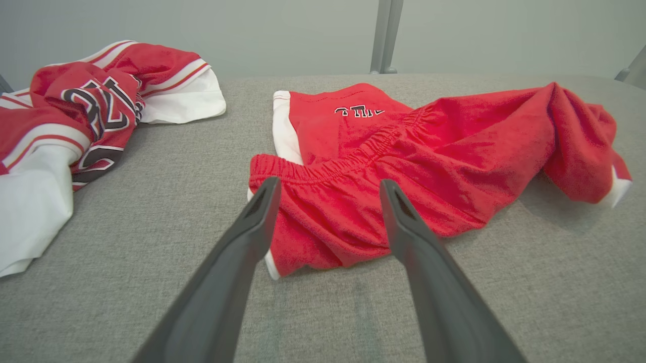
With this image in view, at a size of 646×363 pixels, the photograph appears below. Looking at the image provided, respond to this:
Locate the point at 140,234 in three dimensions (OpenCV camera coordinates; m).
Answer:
(-0.127, 0.042, 0.168)

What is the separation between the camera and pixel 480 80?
0.364 metres

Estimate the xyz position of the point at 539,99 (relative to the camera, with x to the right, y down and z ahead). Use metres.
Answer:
(0.140, -0.048, 0.153)

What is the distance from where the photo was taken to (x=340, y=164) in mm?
173

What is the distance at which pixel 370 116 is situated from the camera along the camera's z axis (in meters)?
0.226

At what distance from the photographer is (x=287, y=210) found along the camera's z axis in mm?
139

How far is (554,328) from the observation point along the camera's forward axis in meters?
0.134

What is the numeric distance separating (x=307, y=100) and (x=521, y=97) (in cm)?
19.4

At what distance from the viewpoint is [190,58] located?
29.5cm

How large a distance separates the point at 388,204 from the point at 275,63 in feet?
2.051

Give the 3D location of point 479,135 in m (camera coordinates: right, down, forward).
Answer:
(0.101, -0.025, 0.157)

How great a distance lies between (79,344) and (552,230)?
30.8 centimetres

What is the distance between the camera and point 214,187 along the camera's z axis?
0.196 meters

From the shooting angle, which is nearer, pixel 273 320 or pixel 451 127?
pixel 273 320

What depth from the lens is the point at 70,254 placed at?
0.514 feet

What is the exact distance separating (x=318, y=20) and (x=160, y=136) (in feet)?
1.576

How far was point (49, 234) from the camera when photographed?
16.0cm

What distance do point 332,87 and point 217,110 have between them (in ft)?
0.495

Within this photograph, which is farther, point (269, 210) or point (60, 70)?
point (60, 70)

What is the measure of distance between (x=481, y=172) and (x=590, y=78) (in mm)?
490

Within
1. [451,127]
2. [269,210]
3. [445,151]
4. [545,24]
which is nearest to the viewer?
[269,210]

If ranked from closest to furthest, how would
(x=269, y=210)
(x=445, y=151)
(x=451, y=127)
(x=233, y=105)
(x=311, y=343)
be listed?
(x=269, y=210), (x=311, y=343), (x=445, y=151), (x=451, y=127), (x=233, y=105)

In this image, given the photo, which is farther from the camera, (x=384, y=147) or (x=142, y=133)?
(x=142, y=133)
